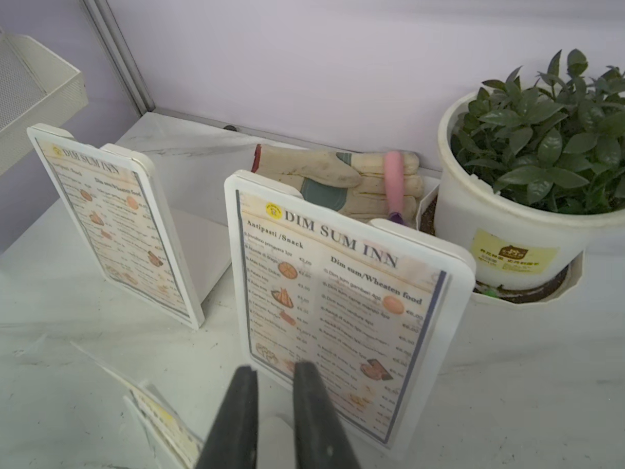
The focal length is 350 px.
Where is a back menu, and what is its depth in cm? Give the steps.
Position in the image: (333, 300)
Endpoints: (233, 275), (443, 359)
Apparent span = √((443 - 233)² + (359 - 275)²) = 226 px
Physical span ≈ 16.5 cm
Distance from the camera = focal length × physical span / apparent span = 350 × 16.5 / 226 = 25.6 cm
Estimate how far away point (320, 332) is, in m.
0.275
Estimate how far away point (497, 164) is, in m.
0.289
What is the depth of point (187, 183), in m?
0.564
